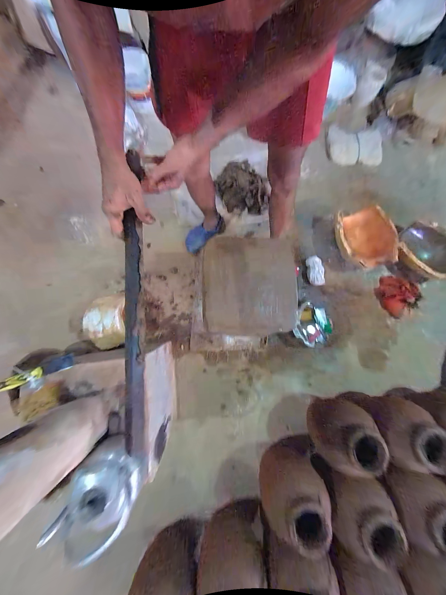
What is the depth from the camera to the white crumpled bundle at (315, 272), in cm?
107.3
